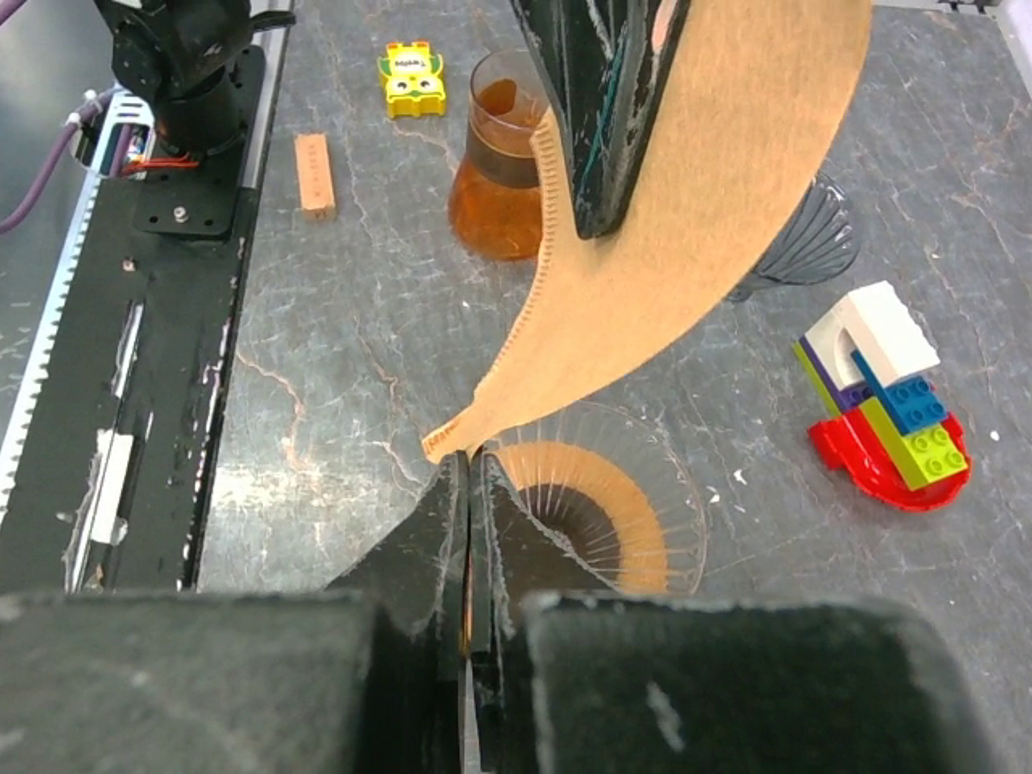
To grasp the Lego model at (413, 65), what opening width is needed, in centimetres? 5 cm
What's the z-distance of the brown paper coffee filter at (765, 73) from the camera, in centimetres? 11 cm
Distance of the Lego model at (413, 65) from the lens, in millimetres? 588 mm
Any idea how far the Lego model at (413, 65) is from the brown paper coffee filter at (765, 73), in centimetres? 54 cm
